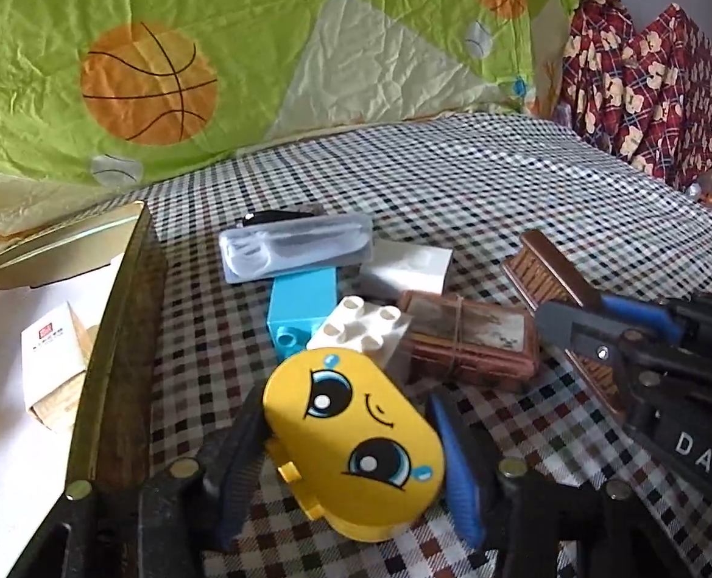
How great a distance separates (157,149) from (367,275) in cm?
32.7

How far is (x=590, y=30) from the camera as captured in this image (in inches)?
20.97

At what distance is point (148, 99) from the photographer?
1.061ft

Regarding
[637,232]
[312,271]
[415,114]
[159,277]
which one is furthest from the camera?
[415,114]

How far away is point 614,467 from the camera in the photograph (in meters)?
0.12

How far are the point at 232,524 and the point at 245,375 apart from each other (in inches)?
4.16

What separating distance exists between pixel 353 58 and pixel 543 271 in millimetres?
408

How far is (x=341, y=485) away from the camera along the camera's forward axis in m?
0.09

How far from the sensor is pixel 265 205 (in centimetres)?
32.2

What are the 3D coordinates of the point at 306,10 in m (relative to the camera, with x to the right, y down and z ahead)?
(-0.057, -0.334, 0.350)

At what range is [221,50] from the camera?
0.33 metres

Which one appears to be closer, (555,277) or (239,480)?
(239,480)

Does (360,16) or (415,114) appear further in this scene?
(415,114)

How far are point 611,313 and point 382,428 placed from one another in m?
0.10

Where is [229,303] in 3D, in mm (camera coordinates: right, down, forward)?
(-76, 8, 216)

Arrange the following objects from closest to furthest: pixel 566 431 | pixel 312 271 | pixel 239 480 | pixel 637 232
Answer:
1. pixel 239 480
2. pixel 566 431
3. pixel 312 271
4. pixel 637 232

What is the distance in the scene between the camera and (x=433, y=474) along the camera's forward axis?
0.285 ft

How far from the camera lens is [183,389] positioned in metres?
0.16

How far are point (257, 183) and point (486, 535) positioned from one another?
0.37 metres

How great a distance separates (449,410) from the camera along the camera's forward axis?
0.10 metres

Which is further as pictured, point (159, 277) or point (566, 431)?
point (159, 277)

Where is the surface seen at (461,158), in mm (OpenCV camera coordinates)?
(121, -150, 397)

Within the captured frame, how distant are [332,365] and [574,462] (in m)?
0.11
